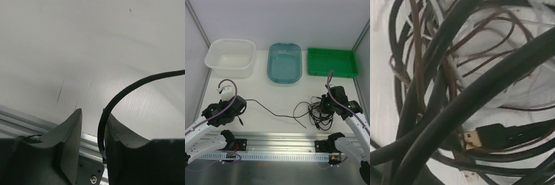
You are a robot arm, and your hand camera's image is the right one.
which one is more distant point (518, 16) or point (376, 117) point (376, 117)
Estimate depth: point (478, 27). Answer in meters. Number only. 0.251
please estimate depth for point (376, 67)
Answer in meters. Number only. 0.274
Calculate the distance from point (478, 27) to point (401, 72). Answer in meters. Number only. 0.071
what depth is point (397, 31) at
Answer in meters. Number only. 0.256
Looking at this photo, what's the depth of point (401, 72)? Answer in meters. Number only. 0.260
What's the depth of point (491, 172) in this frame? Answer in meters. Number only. 0.263
